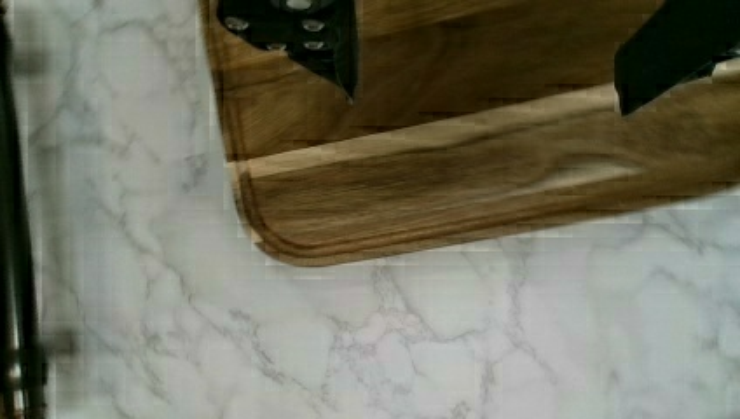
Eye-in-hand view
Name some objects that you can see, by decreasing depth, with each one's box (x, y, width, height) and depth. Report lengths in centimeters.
wooden cutting board: [201, 0, 539, 265]; 38.9 cm
black metal handle: [0, 19, 47, 400]; 33.1 cm

